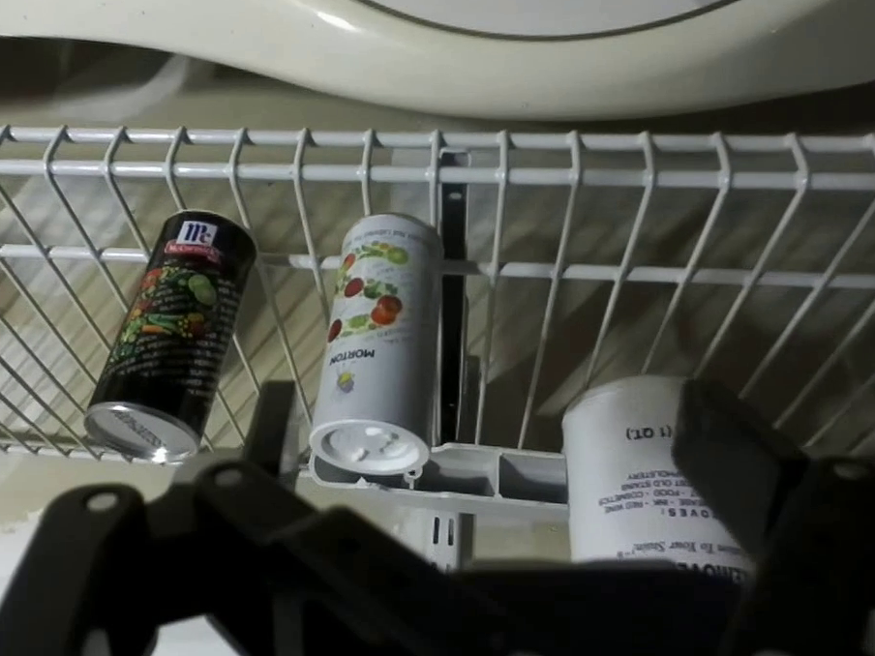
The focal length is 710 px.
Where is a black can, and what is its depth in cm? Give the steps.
Pixel: (173, 334)
Edges: (133, 457), (214, 214)
Apparent size = √((214 − 133)² + (457 − 214)²) = 256 px
Real size ≈ 9.8 cm
Depth = focal length × real size / apparent size = 710 × 9.8 / 256 = 27.2 cm
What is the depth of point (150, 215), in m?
0.294
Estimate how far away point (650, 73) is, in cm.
38.8
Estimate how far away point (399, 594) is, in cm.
8.2
